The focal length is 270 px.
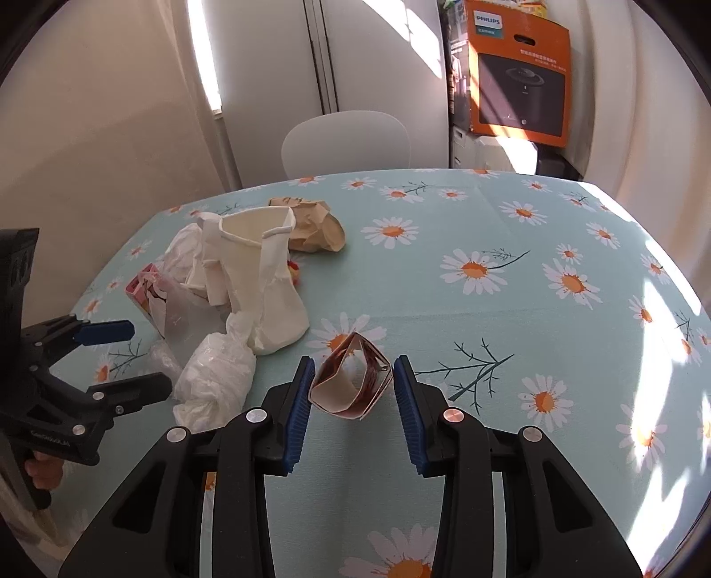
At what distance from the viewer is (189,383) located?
0.412ft

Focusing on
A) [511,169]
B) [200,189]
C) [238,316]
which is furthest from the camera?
[511,169]

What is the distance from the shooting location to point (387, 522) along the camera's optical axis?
4.01 inches

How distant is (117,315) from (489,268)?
1.385 feet

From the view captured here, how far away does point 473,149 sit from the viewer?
0.805 metres

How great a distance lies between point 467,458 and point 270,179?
1.342m

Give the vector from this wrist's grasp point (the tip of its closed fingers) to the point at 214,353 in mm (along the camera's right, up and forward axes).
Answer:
(-79, 4, 14)

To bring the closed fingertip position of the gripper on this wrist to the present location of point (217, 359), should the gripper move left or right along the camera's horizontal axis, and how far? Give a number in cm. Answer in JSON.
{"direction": "left", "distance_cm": 7.6}

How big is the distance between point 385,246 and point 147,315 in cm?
23.6

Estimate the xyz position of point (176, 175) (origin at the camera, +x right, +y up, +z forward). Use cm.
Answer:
(-45.8, 32.2, 56.9)

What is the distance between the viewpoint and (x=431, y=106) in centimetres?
90.2

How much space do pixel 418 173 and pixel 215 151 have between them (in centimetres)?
100.6

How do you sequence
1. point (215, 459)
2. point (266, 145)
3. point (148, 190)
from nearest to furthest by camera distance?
point (215, 459) → point (148, 190) → point (266, 145)

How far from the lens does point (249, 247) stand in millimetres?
166

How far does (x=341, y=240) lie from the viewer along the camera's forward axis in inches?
10.22

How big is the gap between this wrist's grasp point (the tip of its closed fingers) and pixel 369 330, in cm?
6.8

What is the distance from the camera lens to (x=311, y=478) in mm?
124

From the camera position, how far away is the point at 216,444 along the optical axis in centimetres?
6.9

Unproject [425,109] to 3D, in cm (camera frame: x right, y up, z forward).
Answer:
(32.0, 78.1, 91.2)

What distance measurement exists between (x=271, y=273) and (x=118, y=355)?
0.676 feet

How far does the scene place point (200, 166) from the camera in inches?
26.29

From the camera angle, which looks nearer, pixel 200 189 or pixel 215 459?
pixel 215 459

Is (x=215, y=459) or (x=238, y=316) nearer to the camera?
(x=215, y=459)

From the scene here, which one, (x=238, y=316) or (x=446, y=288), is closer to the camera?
(x=238, y=316)

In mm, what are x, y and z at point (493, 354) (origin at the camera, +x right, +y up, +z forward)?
(97, -39, 164)

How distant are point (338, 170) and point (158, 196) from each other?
20.66 inches

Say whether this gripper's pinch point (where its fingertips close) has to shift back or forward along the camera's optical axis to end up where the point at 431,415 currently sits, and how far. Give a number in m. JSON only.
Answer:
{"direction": "back", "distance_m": 0.048}
